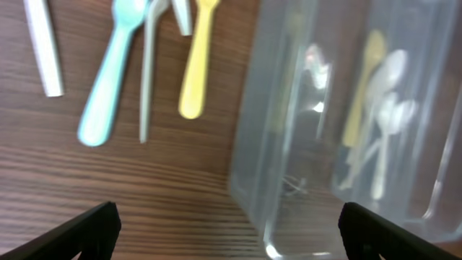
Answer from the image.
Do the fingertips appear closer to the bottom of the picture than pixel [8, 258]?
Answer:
no
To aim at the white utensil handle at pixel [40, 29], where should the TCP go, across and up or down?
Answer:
left 14.5 centimetres and up 6.4 centimetres
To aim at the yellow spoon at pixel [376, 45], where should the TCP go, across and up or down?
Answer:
right 19.9 centimetres and up 3.6 centimetres
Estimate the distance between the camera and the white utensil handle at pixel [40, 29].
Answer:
17.7 centimetres
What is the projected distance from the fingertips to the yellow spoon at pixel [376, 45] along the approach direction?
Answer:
26.7 centimetres
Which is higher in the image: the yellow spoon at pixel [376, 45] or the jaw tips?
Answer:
the yellow spoon at pixel [376, 45]
